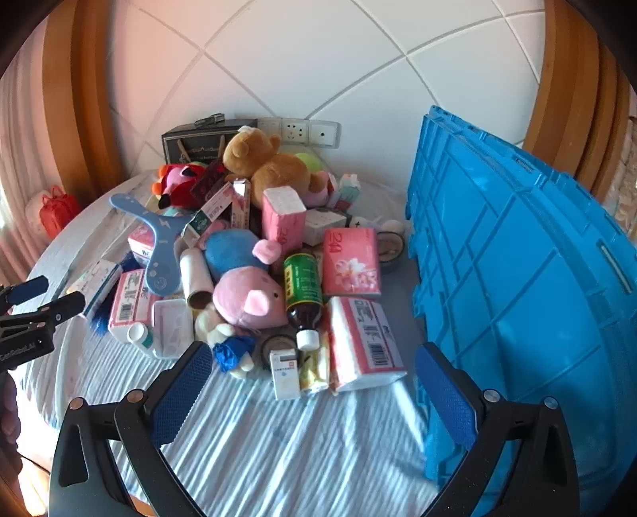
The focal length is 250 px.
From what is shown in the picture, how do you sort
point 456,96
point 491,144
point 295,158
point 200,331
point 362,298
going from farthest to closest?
point 456,96, point 295,158, point 362,298, point 200,331, point 491,144

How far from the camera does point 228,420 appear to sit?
0.832 feet

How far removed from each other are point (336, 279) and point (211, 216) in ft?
0.750

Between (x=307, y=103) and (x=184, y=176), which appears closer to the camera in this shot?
(x=184, y=176)

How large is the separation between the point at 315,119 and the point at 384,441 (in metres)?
0.759

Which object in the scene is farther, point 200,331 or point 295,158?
point 295,158

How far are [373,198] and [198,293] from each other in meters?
0.517

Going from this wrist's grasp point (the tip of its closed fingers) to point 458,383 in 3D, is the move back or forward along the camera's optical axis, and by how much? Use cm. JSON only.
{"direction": "back", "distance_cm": 5.9}

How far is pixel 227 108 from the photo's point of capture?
23.79 inches

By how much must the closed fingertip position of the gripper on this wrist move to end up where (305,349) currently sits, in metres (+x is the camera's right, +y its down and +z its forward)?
(-0.011, 0.062, 0.167)

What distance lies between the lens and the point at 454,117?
25.6 cm

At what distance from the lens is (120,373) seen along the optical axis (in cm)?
26.5

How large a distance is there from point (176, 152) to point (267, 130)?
0.927 feet

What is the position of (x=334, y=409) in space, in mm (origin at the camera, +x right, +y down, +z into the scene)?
(26, 176, 276)

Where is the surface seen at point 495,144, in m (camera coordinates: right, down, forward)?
(0.170, -0.118, 0.160)

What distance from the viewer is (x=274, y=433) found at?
0.249 meters

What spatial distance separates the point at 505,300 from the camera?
0.395ft

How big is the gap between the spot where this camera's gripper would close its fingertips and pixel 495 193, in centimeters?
16.8

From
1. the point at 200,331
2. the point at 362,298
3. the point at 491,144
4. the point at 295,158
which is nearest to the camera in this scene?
the point at 491,144

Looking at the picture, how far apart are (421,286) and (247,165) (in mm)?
332

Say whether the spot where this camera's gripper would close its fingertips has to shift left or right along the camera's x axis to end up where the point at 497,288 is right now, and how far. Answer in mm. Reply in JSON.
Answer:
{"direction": "right", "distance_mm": 124}

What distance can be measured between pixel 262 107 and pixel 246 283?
584 mm

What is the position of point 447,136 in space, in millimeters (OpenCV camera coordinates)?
(171, -173, 246)

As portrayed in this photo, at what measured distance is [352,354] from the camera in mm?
267

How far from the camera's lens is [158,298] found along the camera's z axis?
331mm

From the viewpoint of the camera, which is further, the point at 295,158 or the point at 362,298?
the point at 295,158

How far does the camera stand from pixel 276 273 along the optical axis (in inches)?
14.71
